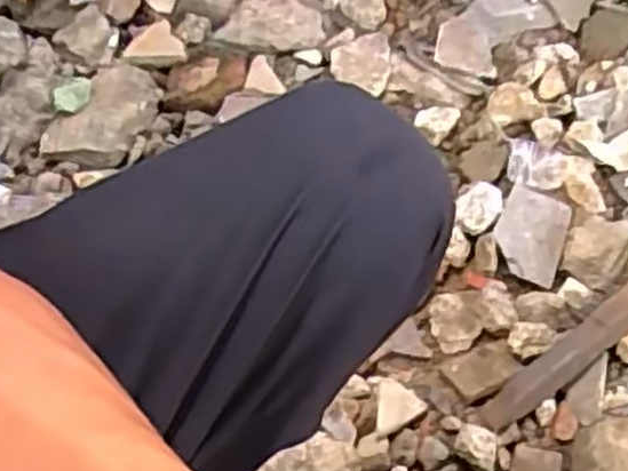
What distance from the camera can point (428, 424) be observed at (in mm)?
731

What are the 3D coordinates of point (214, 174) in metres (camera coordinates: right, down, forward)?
(-0.043, -0.026, 0.389)

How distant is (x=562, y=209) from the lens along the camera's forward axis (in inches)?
32.95

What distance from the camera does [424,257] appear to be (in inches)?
15.07

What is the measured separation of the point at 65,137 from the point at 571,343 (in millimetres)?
527

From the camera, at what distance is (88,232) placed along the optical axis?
394 millimetres

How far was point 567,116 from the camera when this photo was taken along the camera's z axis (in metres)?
0.894

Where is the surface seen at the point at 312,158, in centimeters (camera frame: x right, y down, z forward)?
(0.0, -3.1, 36.9)

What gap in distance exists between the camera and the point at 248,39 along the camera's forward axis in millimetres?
949

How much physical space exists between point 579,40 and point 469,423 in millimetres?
452

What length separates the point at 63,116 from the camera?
89.7cm

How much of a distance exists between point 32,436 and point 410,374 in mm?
520

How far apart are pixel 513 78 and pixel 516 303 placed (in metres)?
0.266

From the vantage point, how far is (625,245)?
802mm

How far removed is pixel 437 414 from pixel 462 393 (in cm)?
2.9

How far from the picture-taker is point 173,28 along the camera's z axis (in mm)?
962

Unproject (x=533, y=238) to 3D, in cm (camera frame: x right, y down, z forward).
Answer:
(20.8, 0.4, 81.6)

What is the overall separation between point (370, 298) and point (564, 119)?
22.95 inches
